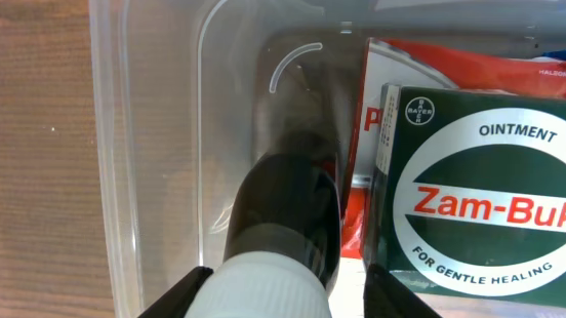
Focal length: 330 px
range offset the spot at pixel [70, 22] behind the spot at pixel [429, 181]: 70mm.
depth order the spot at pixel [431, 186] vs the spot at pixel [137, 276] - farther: The spot at pixel [137, 276].
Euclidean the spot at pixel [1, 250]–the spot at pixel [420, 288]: 240mm.
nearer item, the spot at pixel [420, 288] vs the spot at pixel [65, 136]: The spot at pixel [420, 288].
